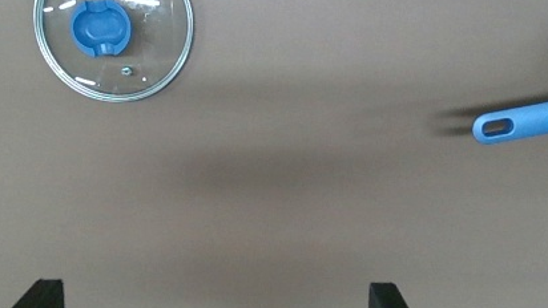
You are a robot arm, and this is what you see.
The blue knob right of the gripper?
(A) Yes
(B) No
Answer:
B
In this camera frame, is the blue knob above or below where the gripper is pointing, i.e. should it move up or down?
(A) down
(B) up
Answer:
B
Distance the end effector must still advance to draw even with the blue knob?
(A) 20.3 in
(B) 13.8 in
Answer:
B
